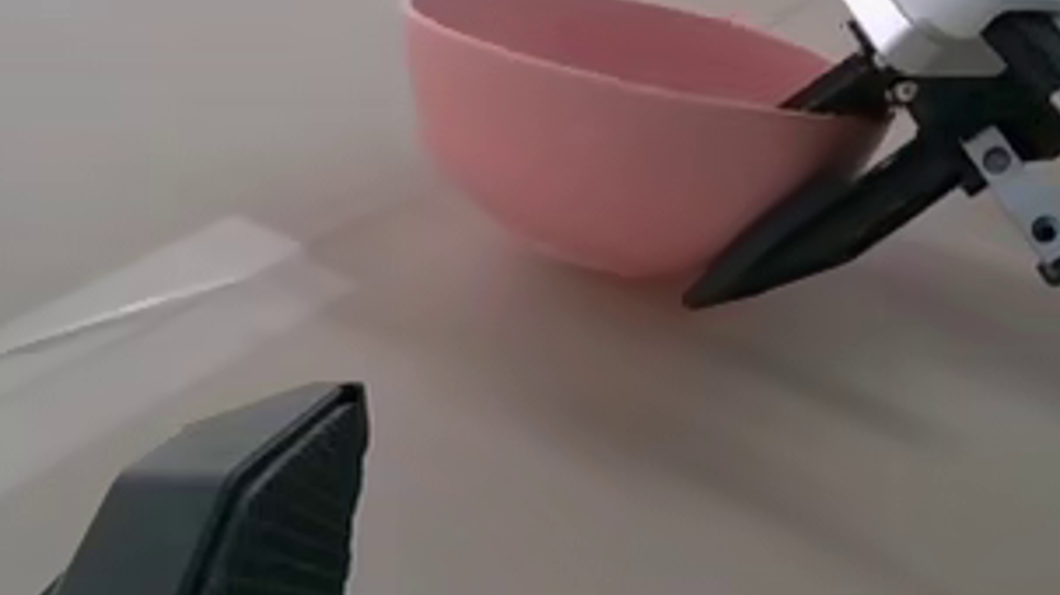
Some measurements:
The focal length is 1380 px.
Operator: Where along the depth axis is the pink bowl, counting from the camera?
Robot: About 32.4 centimeters.
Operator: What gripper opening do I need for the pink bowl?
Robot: Around 10.2 centimeters across.
